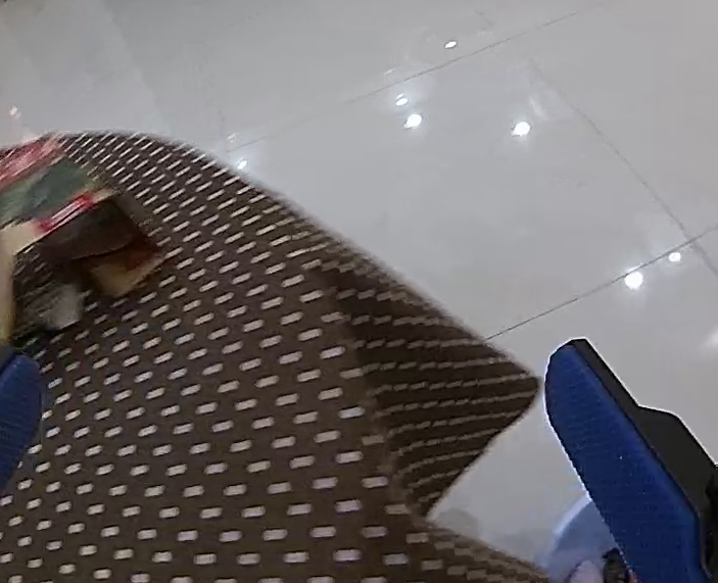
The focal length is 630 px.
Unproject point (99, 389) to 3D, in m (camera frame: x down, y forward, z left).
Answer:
(0.049, 0.274, 0.118)

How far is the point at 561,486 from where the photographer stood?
89.0 centimetres

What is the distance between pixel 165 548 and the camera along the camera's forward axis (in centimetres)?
22.1

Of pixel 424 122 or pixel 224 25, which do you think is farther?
pixel 224 25

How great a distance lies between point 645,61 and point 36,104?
2.19m

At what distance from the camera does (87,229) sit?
10.66 inches

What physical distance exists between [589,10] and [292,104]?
2.935 feet

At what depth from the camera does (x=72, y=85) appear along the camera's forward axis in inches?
86.87

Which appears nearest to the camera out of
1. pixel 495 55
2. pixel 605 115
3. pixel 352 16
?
pixel 605 115

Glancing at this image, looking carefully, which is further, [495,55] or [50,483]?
[495,55]

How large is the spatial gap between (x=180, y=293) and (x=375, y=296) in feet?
0.31

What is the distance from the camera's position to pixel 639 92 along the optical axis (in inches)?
52.27

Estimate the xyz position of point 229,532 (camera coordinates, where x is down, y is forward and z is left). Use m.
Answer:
(0.091, 0.221, 0.045)

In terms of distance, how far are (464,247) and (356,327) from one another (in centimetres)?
95.6

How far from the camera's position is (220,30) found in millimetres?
2105

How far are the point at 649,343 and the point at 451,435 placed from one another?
0.76 m

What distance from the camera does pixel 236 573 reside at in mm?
209

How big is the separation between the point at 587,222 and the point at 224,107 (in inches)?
43.58

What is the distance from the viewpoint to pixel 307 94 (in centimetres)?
167.8

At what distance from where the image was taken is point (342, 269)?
0.962 feet

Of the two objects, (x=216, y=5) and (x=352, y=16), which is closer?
(x=352, y=16)

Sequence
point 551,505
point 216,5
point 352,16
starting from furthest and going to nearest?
point 216,5 > point 352,16 > point 551,505

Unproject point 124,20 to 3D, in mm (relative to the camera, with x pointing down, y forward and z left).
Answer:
(-1183, 2474, 1039)
